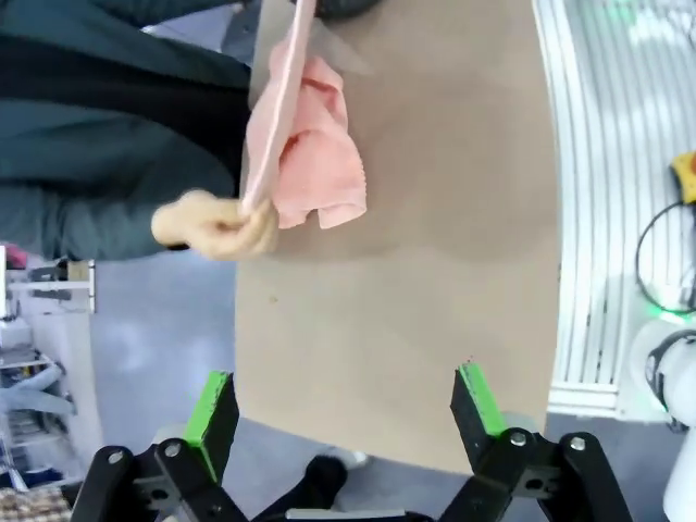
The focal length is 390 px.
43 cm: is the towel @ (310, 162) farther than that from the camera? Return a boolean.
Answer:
True
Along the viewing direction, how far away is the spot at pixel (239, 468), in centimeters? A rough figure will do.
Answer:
Around 201 cm.
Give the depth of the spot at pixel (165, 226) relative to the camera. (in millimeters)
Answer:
Maybe 426 mm.
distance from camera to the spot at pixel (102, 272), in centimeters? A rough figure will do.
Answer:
270 cm or so.
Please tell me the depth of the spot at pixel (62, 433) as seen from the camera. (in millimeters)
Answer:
I'd estimate 3439 mm.
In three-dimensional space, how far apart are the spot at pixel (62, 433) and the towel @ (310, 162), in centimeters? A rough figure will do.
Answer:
Somewhere around 477 cm.
